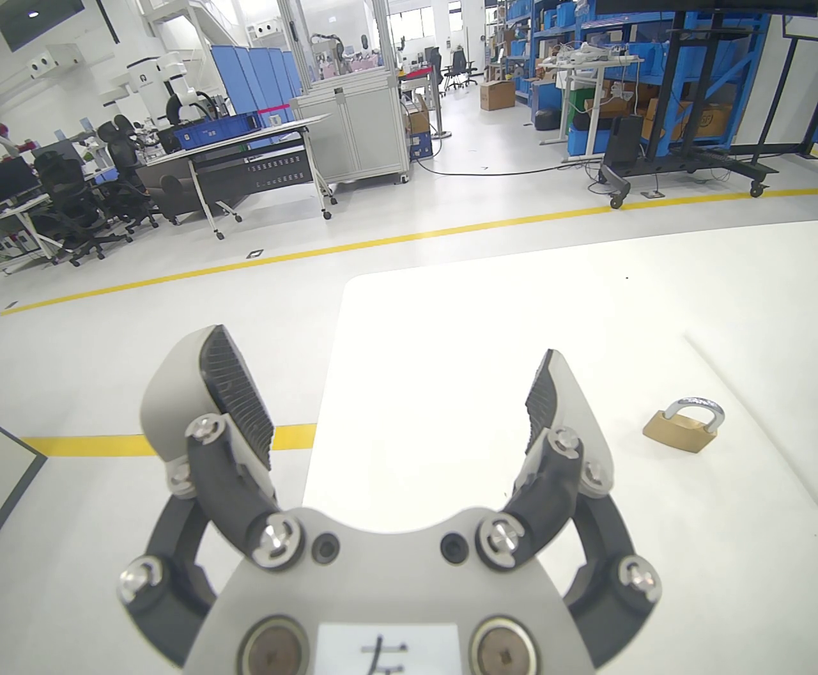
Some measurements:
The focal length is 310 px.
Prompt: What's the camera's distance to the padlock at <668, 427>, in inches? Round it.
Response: roughly 10in

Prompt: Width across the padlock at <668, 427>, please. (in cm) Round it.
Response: roughly 5cm

